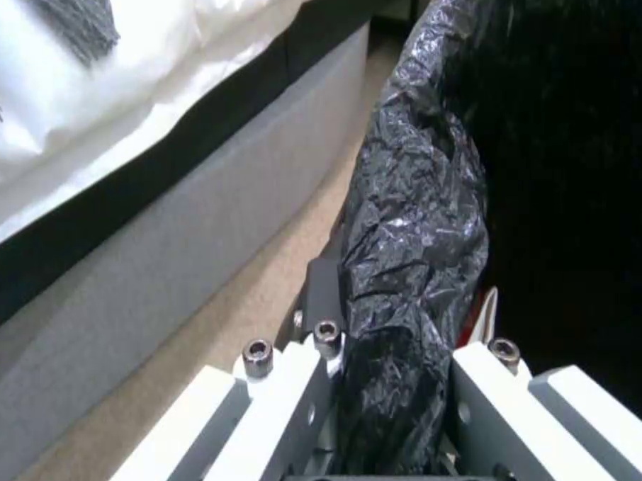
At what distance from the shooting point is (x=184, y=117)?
40.9 cm

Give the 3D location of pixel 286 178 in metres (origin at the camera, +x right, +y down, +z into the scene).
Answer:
(-0.063, -0.085, 0.642)

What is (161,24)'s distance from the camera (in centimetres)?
30.0

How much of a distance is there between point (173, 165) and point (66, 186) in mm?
144

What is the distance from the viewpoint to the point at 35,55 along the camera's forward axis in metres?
0.228

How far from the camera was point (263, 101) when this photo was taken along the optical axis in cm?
55.5

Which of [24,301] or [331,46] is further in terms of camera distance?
[331,46]

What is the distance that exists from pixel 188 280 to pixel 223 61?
0.240 meters

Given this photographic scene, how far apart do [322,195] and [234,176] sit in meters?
0.255

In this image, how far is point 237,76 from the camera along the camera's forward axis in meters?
0.471

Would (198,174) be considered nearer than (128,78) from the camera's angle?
No

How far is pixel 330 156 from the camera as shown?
770mm

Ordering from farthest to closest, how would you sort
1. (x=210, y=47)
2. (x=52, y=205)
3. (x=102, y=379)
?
(x=102, y=379) > (x=210, y=47) > (x=52, y=205)

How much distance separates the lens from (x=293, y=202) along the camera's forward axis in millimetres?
680

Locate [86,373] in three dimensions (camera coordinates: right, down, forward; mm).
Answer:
(-292, 124, 431)

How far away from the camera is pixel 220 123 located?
1.556ft

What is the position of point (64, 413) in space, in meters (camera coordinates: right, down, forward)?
(-0.315, 0.160, 0.427)

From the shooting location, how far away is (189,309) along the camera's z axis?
1.758ft

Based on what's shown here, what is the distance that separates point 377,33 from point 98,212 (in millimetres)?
1232

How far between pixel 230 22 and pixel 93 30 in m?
0.162

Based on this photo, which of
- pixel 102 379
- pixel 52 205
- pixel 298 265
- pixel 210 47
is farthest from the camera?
pixel 298 265

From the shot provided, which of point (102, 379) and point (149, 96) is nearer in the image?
point (149, 96)

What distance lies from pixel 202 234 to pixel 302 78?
29.2 cm
